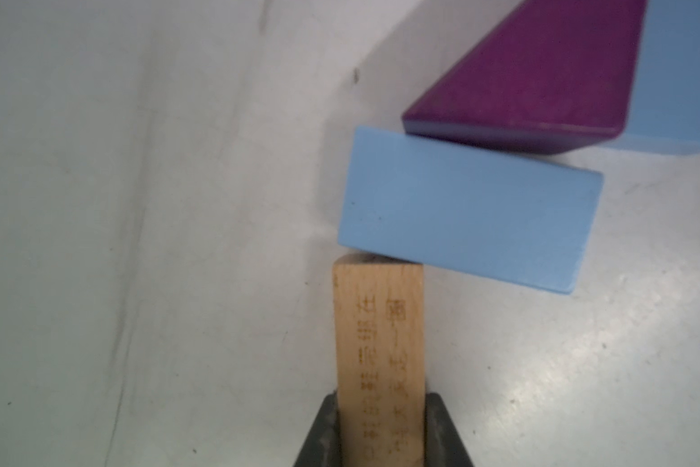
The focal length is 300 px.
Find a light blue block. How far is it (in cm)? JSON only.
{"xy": [458, 207], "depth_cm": 7.0}
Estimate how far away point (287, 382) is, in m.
0.098
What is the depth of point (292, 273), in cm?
9.2
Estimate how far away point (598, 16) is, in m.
0.053
